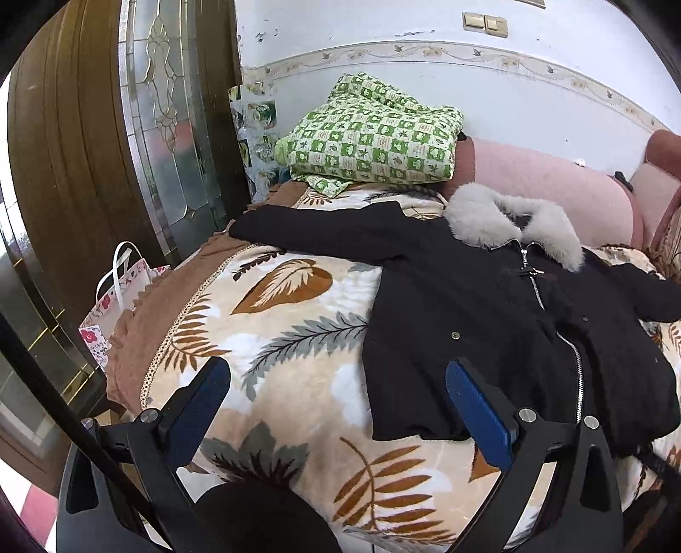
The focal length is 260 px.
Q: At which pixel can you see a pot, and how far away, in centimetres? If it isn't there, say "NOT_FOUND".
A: NOT_FOUND
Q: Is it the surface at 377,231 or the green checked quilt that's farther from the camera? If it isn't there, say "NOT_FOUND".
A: green checked quilt
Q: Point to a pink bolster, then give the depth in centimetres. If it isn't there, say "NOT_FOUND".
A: 544,187, 55 cm
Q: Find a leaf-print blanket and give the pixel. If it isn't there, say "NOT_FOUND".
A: 289,331
